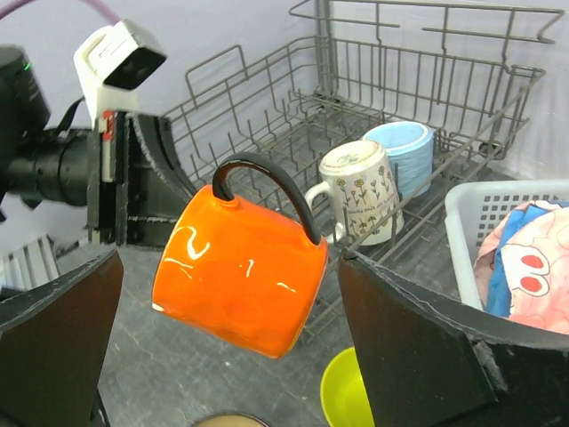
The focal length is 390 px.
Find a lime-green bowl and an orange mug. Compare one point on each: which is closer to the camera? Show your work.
Lime-green bowl: pixel (346, 406), depth ≈ 42.0 cm
Orange mug: pixel (244, 257), depth ≈ 20.6 cm
Compare the depths: 20.6 < 42.0
Closer to the camera: orange mug
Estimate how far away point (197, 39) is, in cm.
70.6
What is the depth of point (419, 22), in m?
0.626
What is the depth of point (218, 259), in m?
0.205
